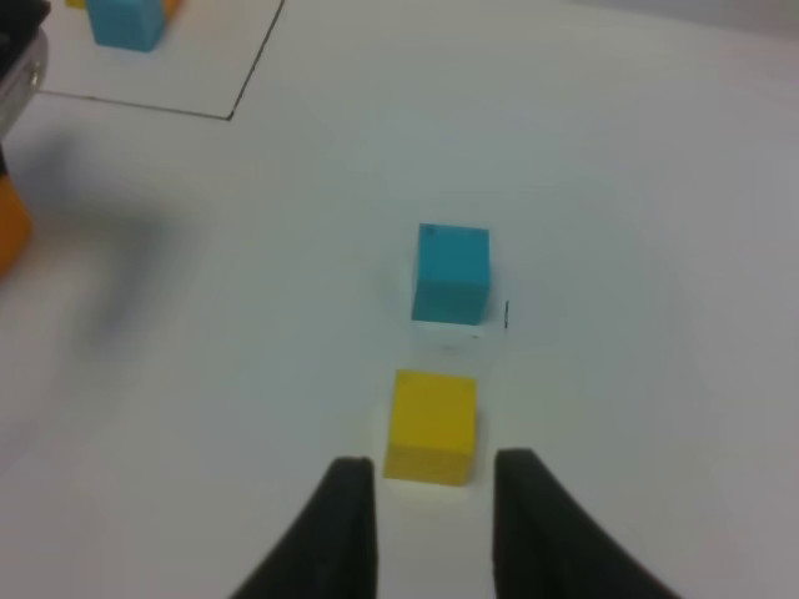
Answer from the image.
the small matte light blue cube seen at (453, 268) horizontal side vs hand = right
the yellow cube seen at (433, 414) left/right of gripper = right
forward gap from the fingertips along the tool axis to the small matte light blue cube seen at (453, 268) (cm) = 28.8
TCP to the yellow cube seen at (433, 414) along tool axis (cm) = 21.2
